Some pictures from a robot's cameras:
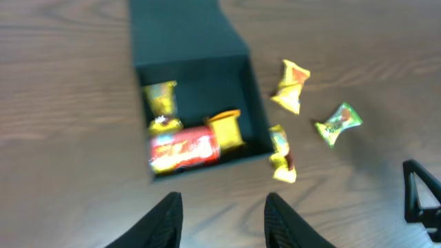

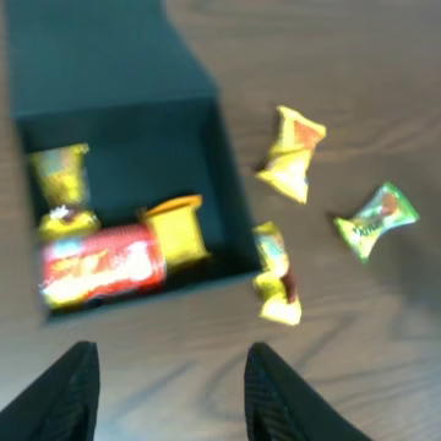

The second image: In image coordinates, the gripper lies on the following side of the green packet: left.
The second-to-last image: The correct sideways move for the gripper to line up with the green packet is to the right.
